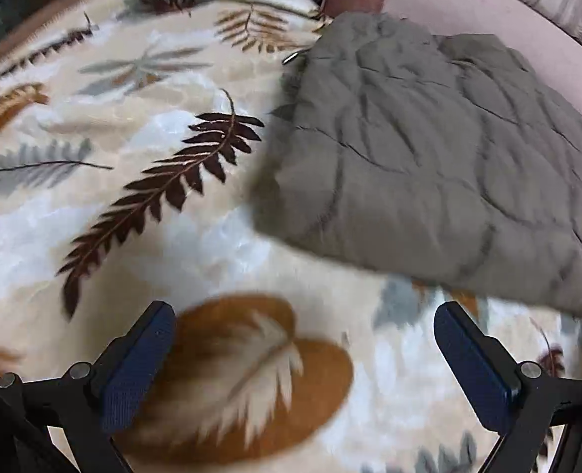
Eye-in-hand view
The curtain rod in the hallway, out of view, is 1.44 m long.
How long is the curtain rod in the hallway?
The curtain rod in the hallway is 1.44 m long.
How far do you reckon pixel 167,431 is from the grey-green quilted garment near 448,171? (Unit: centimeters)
21.8
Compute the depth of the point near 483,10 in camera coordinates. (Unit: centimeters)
35.2
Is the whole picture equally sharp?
No, the nearer part of the fabric at the bottom looks blurry.
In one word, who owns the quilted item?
Unknown
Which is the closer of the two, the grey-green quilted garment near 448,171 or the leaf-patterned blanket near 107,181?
grey-green quilted garment
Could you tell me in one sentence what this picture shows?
A grey-green quilted item lies on cream fabric printed with brown, orange and grey leaves, with two dark gripper fingers reaching in from the bottom.
